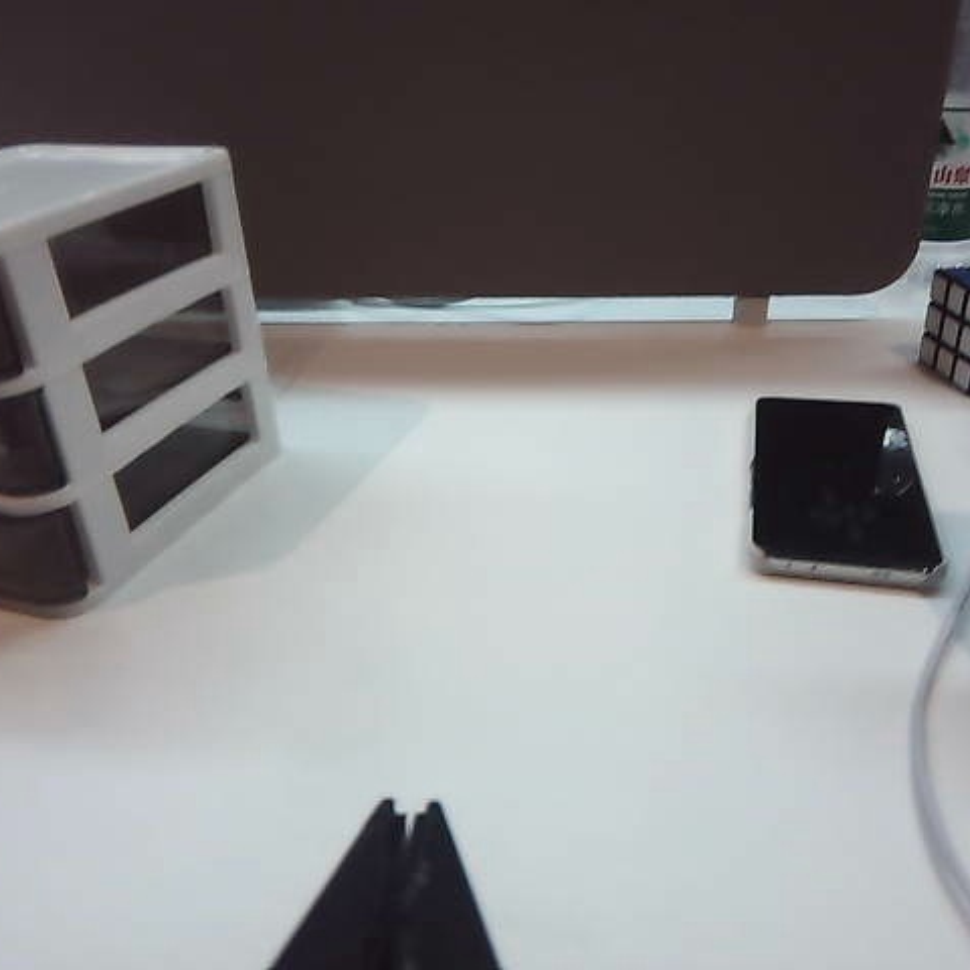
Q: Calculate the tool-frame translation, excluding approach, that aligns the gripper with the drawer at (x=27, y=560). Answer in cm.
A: 18.9 centimeters left, 14.3 centimeters down
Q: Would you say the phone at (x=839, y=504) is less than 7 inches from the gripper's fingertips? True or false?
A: False
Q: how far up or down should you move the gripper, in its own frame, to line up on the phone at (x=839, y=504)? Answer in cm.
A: 14.6 centimeters down
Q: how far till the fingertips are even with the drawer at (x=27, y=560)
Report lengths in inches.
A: About 9.4 inches
